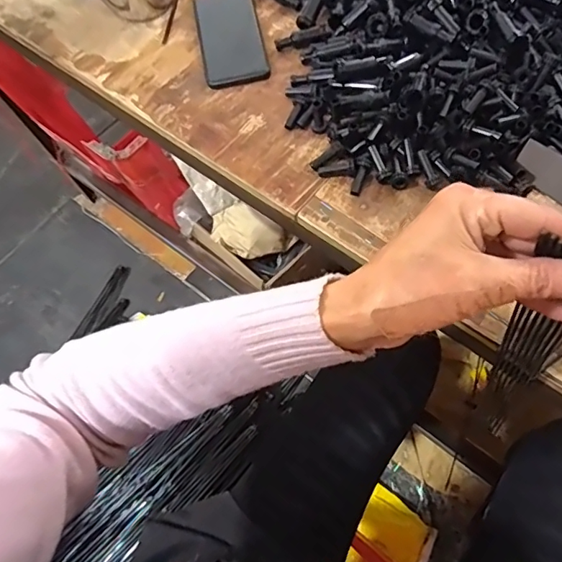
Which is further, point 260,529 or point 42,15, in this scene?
point 42,15

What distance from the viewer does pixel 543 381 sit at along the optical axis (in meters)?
0.408

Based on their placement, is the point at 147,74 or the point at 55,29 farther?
the point at 55,29

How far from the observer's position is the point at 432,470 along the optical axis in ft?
3.355

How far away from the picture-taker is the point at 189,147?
55.8 cm

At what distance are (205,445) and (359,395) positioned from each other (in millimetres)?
606

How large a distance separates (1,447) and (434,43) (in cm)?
53.1

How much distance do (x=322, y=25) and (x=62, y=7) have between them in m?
0.353

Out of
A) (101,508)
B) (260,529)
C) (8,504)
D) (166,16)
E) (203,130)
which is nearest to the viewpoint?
(8,504)

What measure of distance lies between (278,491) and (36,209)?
1261 millimetres

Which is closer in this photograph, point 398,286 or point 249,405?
point 398,286

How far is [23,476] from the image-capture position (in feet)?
1.002

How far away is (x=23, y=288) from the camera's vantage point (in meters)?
1.373

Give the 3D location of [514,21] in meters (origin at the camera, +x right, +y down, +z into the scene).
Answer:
(0.242, -0.269, 0.488)

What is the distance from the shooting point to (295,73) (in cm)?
57.8

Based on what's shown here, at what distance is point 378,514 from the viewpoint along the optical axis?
1.012 metres

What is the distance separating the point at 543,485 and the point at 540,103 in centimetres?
36.2

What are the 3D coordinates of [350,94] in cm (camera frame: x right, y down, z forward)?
(7.5, -19.8, 52.4)

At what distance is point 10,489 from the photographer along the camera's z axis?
0.298 meters

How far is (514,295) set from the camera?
0.232 meters

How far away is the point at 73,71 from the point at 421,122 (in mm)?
421

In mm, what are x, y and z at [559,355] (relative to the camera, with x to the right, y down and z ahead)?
(238, 64, 406)

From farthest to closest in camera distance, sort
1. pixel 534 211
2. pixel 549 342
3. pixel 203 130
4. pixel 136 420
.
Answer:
pixel 203 130 > pixel 549 342 > pixel 136 420 > pixel 534 211
